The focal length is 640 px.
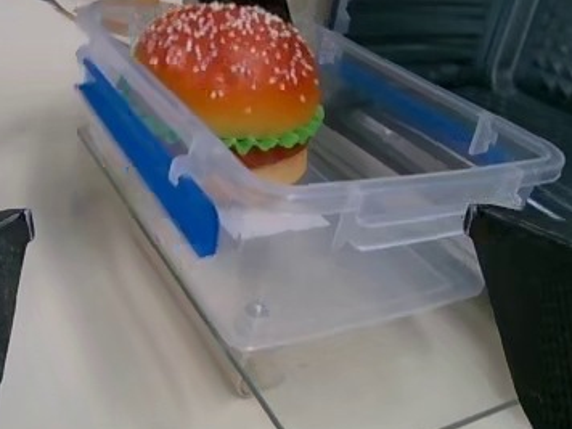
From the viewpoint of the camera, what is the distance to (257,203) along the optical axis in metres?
0.18

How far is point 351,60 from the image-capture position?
0.34m

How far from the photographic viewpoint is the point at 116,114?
0.26 metres

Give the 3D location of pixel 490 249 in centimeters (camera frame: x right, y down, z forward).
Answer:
(3.0, 0.5, 9.9)

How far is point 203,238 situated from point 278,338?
0.229 ft

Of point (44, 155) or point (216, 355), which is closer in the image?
point (216, 355)

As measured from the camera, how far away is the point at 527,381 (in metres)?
0.09

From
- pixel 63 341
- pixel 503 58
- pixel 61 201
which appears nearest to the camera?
pixel 63 341

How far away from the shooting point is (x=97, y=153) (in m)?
0.39

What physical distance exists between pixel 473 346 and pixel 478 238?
19.7 cm

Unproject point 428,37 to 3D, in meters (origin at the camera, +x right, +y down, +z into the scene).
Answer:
(0.099, -0.125, 0.455)

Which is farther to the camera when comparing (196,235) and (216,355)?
(216,355)

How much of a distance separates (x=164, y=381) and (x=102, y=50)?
0.467ft

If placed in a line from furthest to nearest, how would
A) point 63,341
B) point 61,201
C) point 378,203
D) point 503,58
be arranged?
point 503,58, point 61,201, point 63,341, point 378,203

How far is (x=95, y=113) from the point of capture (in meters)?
0.28

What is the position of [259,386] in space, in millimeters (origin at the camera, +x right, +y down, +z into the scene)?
(-10, 66, 247)

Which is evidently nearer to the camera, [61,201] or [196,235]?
[196,235]

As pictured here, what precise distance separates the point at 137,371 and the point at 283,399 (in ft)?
0.19

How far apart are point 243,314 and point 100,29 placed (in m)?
0.14

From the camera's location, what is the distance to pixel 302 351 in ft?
0.87

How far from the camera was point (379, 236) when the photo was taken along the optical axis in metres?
0.21

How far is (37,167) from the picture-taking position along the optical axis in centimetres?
36.6

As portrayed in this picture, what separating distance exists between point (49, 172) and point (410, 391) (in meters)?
0.24
